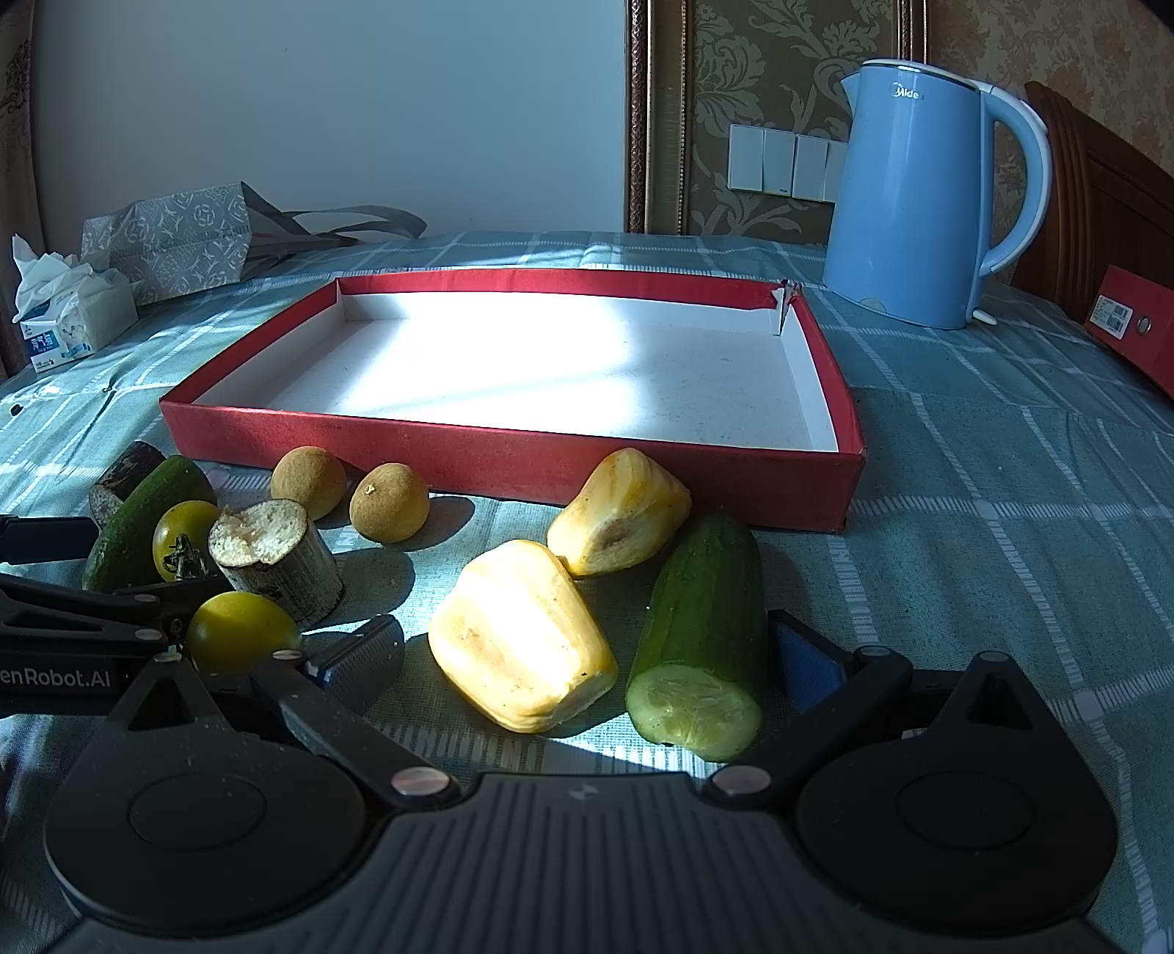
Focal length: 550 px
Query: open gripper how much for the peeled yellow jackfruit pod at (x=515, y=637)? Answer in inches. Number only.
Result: 1.6
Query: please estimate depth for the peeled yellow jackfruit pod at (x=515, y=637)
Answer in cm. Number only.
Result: 13.2
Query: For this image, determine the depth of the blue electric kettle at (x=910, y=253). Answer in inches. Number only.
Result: 14.4
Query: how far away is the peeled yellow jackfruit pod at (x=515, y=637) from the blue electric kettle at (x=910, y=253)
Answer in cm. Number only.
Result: 43.8
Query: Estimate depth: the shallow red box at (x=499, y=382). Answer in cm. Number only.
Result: 27.7
